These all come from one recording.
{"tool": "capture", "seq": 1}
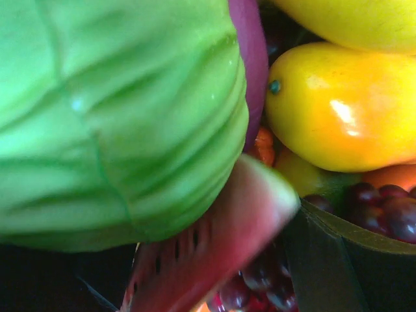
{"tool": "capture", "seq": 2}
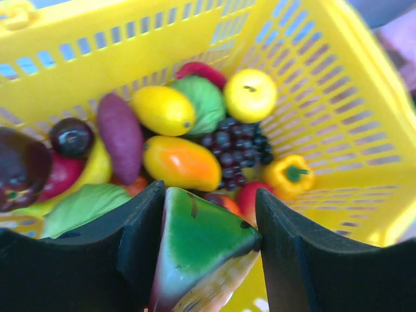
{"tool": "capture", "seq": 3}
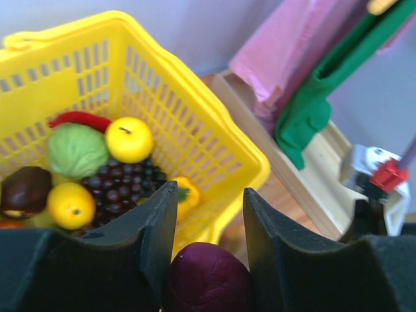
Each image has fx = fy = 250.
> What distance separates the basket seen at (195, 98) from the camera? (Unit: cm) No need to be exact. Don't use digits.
Thirty-five centimetres
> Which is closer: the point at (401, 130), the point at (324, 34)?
The point at (324, 34)
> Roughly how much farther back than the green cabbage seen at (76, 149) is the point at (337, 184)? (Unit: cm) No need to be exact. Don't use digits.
Twenty-nine centimetres
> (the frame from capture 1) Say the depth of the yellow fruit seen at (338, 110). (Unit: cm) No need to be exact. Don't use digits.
Eleven centimetres
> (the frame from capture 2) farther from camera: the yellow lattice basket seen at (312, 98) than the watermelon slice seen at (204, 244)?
Yes
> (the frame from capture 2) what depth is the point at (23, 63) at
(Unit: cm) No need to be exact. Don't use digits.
Twenty-one centimetres
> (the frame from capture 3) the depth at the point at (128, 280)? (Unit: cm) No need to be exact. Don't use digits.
Seven centimetres
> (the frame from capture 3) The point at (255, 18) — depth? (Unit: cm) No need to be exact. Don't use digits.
Sixty-two centimetres
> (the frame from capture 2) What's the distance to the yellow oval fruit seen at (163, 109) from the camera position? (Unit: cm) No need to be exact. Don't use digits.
Thirty-one centimetres
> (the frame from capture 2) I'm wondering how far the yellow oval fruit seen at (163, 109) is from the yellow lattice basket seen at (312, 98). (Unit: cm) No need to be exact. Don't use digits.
Twenty-one centimetres
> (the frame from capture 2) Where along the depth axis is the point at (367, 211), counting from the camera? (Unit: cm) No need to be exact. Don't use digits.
Twenty-eight centimetres
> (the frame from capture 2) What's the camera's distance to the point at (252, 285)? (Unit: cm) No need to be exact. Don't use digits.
Twenty-seven centimetres
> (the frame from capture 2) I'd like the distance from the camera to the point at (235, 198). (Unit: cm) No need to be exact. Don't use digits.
Forty-two centimetres
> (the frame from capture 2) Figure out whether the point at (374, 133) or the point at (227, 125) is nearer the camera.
The point at (374, 133)
